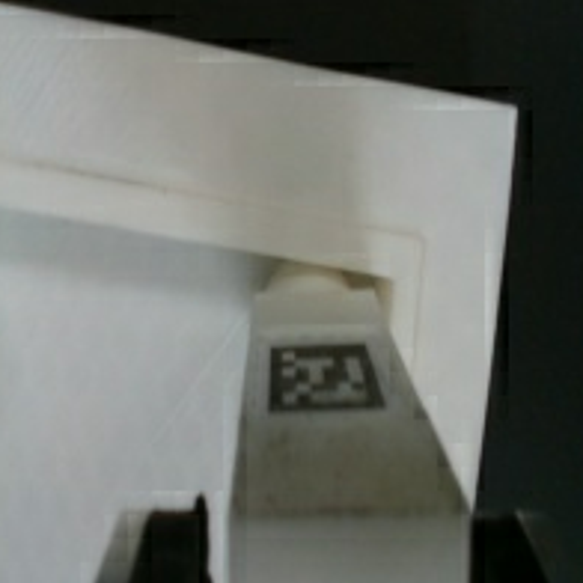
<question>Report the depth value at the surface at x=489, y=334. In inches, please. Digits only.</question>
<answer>5.0</answer>
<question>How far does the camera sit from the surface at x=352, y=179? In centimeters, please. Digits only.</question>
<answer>11.9</answer>
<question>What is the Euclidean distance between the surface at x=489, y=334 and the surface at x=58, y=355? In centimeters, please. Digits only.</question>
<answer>12.9</answer>
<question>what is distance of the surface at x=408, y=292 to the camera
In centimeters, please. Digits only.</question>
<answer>12.4</answer>
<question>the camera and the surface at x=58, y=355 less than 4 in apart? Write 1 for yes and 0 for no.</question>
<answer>0</answer>
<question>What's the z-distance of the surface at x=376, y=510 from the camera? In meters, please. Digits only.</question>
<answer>0.065</answer>
